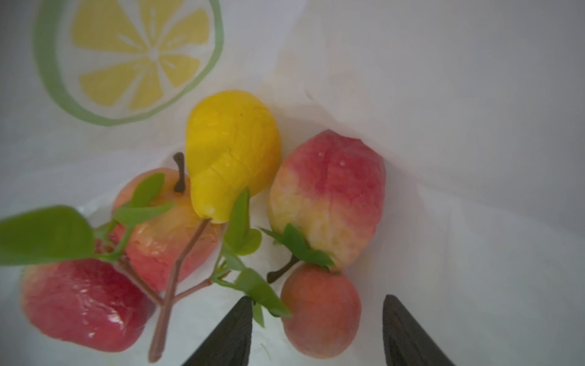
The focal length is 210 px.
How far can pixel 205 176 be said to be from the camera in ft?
0.337

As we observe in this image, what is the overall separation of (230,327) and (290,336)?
0.035 meters

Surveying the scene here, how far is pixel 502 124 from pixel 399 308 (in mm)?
118

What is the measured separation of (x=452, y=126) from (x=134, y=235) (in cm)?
19.0

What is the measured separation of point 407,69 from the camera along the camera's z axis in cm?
13.6

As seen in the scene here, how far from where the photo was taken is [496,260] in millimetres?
108

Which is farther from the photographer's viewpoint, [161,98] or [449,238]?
[161,98]

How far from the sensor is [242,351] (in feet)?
0.263

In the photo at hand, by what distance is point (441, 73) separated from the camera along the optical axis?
131 mm

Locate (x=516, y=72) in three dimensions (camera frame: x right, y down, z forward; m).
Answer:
(0.125, -0.065, 0.122)

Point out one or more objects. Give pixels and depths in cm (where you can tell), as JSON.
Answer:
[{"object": "yellow pear", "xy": [232, 152], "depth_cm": 10.4}, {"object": "apple", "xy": [82, 304], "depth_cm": 11.8}, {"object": "leafy sprig", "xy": [241, 221]}, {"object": "small peach", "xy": [320, 323]}, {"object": "plastic bag", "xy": [443, 95], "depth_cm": 12.9}]

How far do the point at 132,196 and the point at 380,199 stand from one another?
13.3 centimetres

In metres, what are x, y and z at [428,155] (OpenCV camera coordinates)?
(0.074, -0.019, 0.123)

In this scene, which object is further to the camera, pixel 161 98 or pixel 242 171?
pixel 161 98

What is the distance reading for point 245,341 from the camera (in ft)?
0.267

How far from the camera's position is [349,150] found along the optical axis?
10.3cm

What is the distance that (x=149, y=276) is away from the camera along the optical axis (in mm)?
113

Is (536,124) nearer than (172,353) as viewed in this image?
Yes
